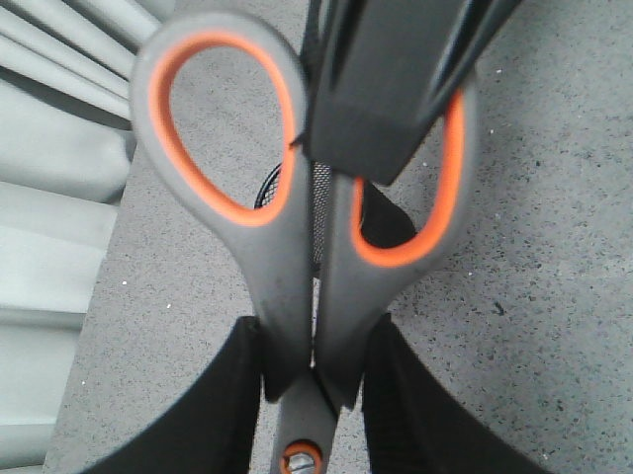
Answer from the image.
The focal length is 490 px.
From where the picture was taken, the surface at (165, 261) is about 19.8 in away.
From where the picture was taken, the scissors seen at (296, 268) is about 4.2 in away.
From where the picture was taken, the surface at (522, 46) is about 15.1 in away.
